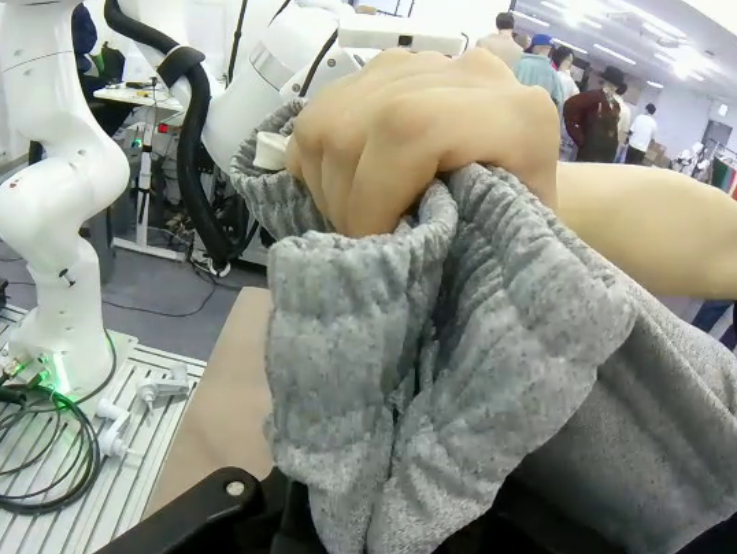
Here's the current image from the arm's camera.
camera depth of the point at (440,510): 7.3 centimeters
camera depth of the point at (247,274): 265.2 centimeters
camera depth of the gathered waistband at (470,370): 7.7 centimeters
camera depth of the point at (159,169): 258.3 centimeters
